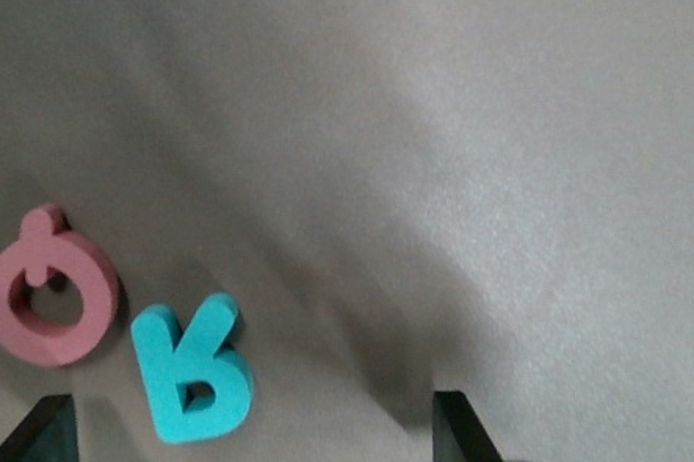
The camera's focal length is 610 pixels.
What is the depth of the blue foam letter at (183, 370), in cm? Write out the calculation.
Physical size ~ 2.5 cm
Edge pixels: (142, 379), (243, 359)
Size in pixels = sqrt((243 - 142)**2 + (379 - 359)**2) = 103 px
Distance = focal length * physical size / size in pixels = 610 * 2.5 / 103 = 14.8 cm
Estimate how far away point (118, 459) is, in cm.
15.8
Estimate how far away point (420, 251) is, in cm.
15.0
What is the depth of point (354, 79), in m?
0.146
